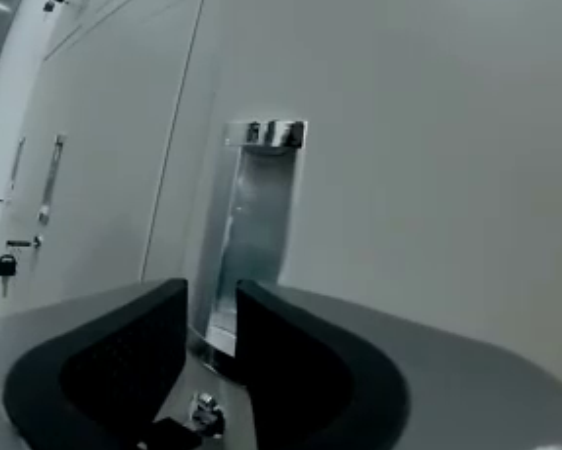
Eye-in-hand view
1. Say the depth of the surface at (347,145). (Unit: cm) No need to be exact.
Estimated at 10 centimetres.
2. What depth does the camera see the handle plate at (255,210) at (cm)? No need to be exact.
Around 12 centimetres.
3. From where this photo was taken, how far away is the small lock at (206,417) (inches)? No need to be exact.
Looks like 5 inches.
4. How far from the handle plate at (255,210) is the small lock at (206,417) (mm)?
roughly 101 millimetres
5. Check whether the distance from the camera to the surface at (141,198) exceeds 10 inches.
No
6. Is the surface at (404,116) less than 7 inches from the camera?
Yes
